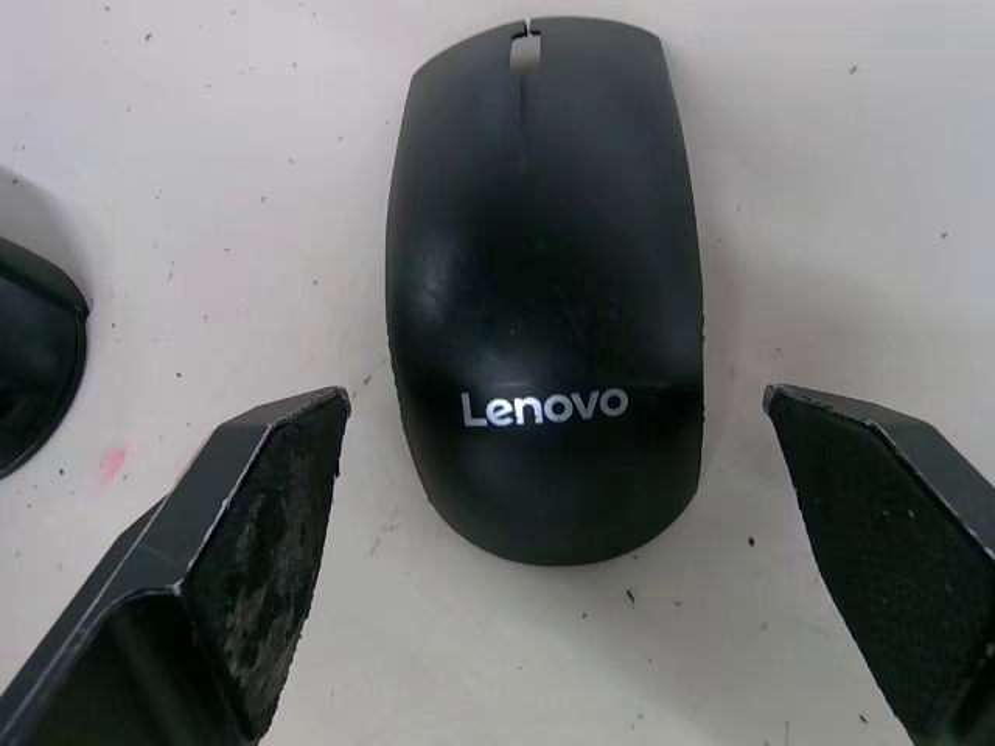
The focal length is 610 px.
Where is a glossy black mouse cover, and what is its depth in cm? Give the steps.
Location: (544, 268)
Opposite edges: (387, 291), (701, 291)
Size in the image = 701 - 387 = 314 px
Real size: about 5.6 cm
Distance from the camera = focal length * real size / size in the image = 610 * 5.6 / 314 = 10.9 cm
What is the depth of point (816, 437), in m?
0.087
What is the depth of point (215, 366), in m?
0.135
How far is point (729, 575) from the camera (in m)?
0.103
